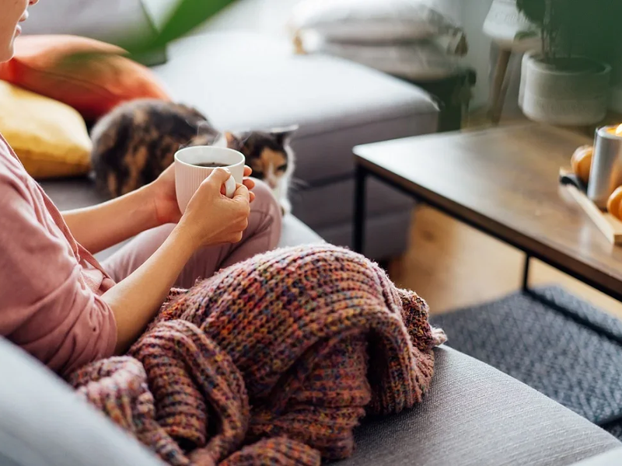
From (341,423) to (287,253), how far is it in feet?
0.55

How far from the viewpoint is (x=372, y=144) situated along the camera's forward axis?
161cm

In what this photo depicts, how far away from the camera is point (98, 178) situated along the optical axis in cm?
145

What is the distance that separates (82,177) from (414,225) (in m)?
1.22

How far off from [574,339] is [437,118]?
1421 millimetres

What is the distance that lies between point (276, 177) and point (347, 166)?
35 cm

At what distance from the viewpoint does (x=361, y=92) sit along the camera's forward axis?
1.92m

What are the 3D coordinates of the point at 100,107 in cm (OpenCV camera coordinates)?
(-52, -31, 161)

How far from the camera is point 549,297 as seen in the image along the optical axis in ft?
6.08

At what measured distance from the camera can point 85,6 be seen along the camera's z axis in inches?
10.1

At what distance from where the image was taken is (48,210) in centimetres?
76

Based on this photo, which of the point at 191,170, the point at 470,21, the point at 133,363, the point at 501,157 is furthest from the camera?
the point at 501,157

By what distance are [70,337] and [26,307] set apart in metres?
0.05

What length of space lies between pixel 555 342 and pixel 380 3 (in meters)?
1.06

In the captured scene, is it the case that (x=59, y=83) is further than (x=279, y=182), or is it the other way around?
(x=279, y=182)

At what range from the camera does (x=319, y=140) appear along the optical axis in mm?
1791

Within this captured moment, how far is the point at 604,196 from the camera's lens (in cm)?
124

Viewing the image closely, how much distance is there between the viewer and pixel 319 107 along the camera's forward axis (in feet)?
5.93

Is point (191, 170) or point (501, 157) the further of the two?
point (501, 157)

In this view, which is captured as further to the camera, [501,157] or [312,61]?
[312,61]

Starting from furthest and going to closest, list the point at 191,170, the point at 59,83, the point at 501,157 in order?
1. the point at 501,157
2. the point at 59,83
3. the point at 191,170

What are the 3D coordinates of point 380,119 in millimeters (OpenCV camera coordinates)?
(200, -325, 1869)

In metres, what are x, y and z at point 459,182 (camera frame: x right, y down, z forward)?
(0.32, -0.11, 1.42)
